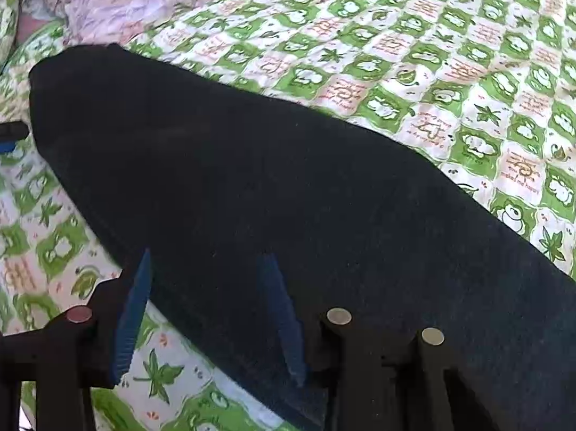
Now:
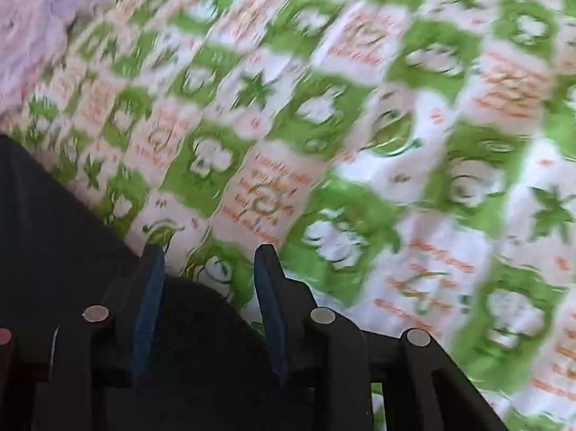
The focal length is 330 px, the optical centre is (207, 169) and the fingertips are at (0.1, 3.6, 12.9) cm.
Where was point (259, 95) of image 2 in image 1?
[335, 58]
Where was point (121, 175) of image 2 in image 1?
[240, 81]
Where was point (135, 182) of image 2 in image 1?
[252, 85]
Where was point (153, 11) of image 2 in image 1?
[255, 12]
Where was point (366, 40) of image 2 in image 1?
[391, 45]
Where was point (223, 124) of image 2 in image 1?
[315, 66]
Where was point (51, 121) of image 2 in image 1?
[158, 55]
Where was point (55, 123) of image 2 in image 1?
[164, 56]
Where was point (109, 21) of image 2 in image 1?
[212, 10]
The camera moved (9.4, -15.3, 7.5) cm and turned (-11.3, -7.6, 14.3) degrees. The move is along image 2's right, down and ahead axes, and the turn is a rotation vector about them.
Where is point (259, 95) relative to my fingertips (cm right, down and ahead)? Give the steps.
Match in image 1: (335, 58)
Lens distortion: too large to triangulate
Depth by eye ≈ 16.7 cm
Right of the camera ≈ 2.7 cm
Down from the camera ≈ -3.9 cm
Offset = (right, down, depth) - fingertips = (2.7, -3.9, 16.7) - (0.1, 3.6, 12.9) = (2.6, -7.5, 3.8) cm
Between the fingers? no
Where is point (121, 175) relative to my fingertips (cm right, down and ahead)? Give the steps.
Match in image 1: (240, 81)
Lens distortion: small
Without the rotation = (240, 81) rotated by (11.3, 7.6, -14.3) degrees = (255, -7)
Shift in y = -7 - 175 = -182 px
Pixels from centre = -7 - 169 = -176 px
Depth = (focal length * move down - pixels from centre * move ahead) / shift = (330 * (-15.3) - (-176) * 7.5) / (-182) = (-5049 - (-1320)) / (-182) = -3729 / (-182) = 20.5 cm
Right of the camera ≈ -5.5 cm
Down from the camera ≈ 0.4 cm
Offset = (right, down, depth) - fingertips = (-5.5, 0.4, 20.5) - (0.1, 3.6, 12.9) = (-5.6, -3.2, 7.6) cm
Between the fingers? no
